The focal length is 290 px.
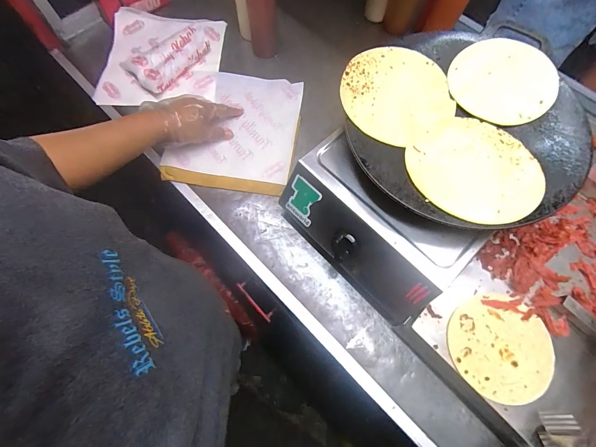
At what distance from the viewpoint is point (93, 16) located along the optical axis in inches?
26.94

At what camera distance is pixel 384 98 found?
445 mm

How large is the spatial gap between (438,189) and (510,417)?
0.327m

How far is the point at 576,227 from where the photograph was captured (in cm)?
49.3

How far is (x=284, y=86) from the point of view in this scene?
2.100 ft

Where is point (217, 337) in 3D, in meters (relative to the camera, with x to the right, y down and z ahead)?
(-0.113, 0.160, 0.414)

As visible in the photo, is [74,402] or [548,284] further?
[548,284]

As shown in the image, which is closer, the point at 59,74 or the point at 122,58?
the point at 59,74

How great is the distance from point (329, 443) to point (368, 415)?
18.7cm

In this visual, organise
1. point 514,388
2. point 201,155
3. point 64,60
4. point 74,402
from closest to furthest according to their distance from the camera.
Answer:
point 74,402
point 514,388
point 201,155
point 64,60

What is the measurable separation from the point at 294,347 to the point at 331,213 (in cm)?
106.3

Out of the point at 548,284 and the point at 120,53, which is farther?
the point at 120,53

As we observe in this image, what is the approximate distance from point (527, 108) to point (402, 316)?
0.358 m

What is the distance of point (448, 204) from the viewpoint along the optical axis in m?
0.381

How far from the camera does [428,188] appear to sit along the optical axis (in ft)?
1.289

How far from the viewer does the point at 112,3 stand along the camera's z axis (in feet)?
2.181

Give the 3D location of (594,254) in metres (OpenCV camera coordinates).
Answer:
(0.481, 0.050, 0.477)

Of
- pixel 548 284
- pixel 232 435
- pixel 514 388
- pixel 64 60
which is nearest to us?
pixel 514 388

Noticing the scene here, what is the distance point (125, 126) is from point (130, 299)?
0.346 m

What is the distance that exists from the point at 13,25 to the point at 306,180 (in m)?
0.623

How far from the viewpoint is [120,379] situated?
22.5 centimetres

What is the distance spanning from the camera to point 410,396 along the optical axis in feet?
1.447

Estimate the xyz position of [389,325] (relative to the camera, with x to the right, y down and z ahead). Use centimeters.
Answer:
(14.9, 16.6, 47.9)
